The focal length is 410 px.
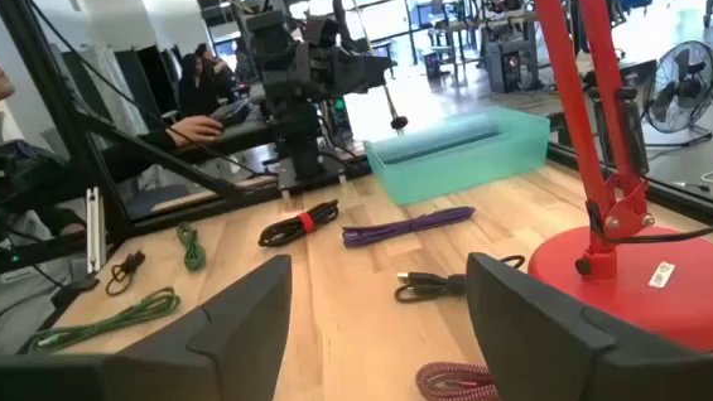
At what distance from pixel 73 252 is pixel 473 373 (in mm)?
748

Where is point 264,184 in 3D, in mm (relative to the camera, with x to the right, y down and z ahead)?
(-179, -30, 790)

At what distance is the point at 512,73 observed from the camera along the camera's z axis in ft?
16.162

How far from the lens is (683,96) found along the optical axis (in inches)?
103.27

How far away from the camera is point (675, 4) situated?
425.3cm

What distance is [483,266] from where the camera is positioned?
97mm

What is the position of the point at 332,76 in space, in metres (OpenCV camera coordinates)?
(-0.035, -0.178, 0.586)

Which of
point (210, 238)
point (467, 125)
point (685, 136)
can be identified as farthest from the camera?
point (685, 136)

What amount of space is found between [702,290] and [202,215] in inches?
27.17

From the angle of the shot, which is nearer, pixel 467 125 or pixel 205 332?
pixel 205 332

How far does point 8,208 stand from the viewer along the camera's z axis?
71.3cm

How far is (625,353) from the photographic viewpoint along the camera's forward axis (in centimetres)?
5.9

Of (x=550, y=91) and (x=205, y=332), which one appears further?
(x=550, y=91)

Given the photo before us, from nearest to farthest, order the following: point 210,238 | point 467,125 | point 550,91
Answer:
point 210,238 < point 467,125 < point 550,91

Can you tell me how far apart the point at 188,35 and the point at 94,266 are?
5.088m

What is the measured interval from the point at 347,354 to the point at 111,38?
584.8cm

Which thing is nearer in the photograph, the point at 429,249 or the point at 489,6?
the point at 429,249

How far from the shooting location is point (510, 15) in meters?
4.653

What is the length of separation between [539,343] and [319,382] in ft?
0.916

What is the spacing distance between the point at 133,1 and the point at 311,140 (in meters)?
5.334

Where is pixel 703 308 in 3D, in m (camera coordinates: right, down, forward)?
(0.230, 0.072, 0.277)

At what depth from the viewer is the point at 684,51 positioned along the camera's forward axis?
8.322ft

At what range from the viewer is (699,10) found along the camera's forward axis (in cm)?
424.6
